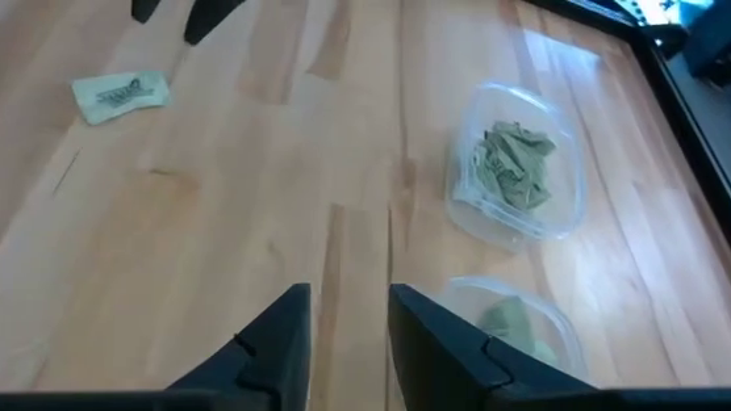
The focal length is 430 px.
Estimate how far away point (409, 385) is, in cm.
9.0
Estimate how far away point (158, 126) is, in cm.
29.0
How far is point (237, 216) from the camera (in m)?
0.27
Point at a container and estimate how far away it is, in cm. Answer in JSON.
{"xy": [547, 227], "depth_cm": 28.6}
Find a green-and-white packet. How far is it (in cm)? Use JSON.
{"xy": [115, 93], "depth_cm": 28.9}
